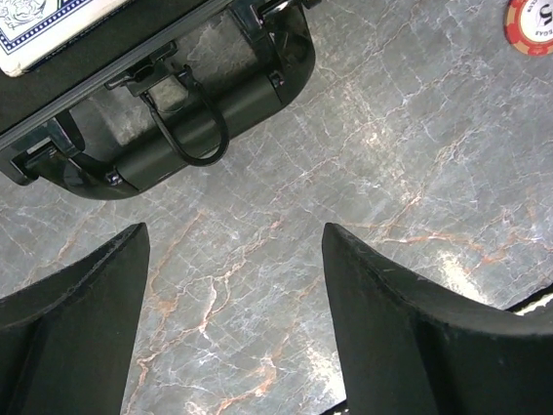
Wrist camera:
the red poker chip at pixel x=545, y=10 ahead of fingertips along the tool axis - 126 millimetres
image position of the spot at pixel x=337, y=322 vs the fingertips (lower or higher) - Lower
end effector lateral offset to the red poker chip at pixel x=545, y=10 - Right by 162 millimetres
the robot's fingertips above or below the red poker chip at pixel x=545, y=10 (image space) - Below
